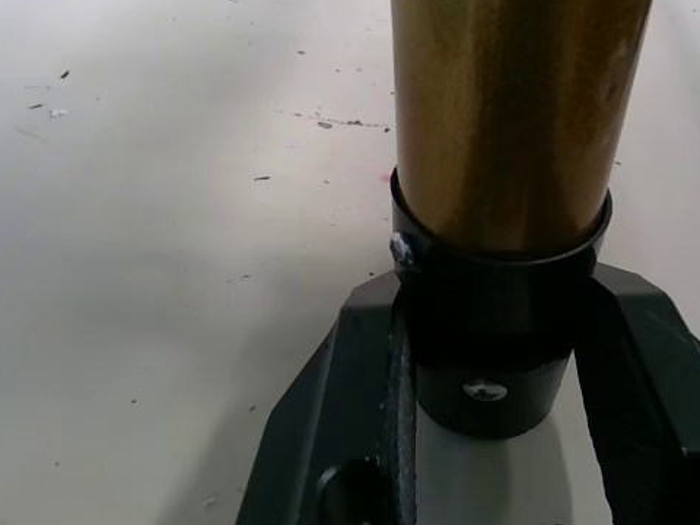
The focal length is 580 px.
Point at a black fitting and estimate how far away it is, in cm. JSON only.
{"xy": [495, 321], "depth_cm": 7.7}
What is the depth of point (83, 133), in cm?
14.7
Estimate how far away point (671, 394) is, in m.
0.062
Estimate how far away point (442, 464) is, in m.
0.096
